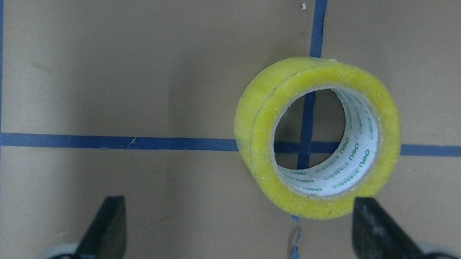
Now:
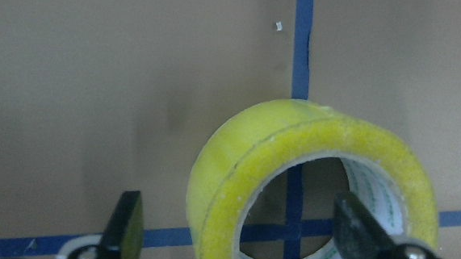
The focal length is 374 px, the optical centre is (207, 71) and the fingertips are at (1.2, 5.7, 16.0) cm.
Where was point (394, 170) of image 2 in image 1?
[374, 100]
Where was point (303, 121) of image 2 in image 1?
[318, 65]
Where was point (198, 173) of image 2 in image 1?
[245, 99]
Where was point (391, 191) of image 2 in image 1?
[372, 114]
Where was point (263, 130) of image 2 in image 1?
[292, 69]
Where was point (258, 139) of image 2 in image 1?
[289, 74]
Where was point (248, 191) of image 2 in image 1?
[281, 105]
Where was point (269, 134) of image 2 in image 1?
[296, 71]
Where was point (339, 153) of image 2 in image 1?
[339, 87]
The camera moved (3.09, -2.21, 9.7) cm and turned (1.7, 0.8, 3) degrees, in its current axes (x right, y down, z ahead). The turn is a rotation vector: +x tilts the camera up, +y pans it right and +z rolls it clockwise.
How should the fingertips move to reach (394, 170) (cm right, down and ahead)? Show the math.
Same point in image 1: (374, 100)
Lens distortion: small
Without the rotation = (374, 100) rotated by (-1.7, -0.8, -3) degrees = (370, 102)
Parallax in y = 102 - 170 = -68 px
Pixels from centre = 102 - 71 = 31 px
Depth = (focal length × move down - pixels from centre × move ahead) / parallax = (374 × (-2.21) - 31 × 9.7) / (-68) = (-826.54 - 300.7) / (-68) = -1127.24 / (-68) = 16.6 cm
Right of the camera = (x - centre x) × depth / focal length = (394 - 207) × 16.6 / 374 = 8.3 cm
Down from the camera = (y - centre y) × depth / focal length = (170 - 71) × 16.6 / 374 = 4.4 cm
From the fingertips = (right, down, depth) - fingertips = (8.3, 4.4, 16.6) - (1.2, 5.7, 16.0) = (7.1, -1.3, 0.6) cm
Between the fingers? no
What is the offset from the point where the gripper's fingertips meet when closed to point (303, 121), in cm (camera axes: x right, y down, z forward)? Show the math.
Same point in image 1: (318, 65)
Lens distortion: small
Without the rotation = (318, 65) rotated by (-1.7, -0.8, -3) degrees = (312, 70)
Parallax in y = 70 - 121 = -51 px
Pixels from centre = 70 - 71 = -1 px
Depth = (focal length × move down - pixels from centre × move ahead) / parallax = (374 × (-2.21) - (-1) × 9.7) / (-51) = (-826.54 - (-9.7)) / (-51) = -816.84 / (-51) = 16.0 cm
Right of the camera = (x - centre x) × depth / focal length = (303 - 207) × 16.0 / 374 = 4.1 cm
Down from the camera = (y - centre y) × depth / focal length = (121 - 71) × 16.0 / 374 = 2.1 cm
From the fingertips = (right, down, depth) - fingertips = (4.1, 2.1, 16.0) - (1.2, 5.7, 16.0) = (2.9, -3.6, 0.0) cm
Between the fingers? no
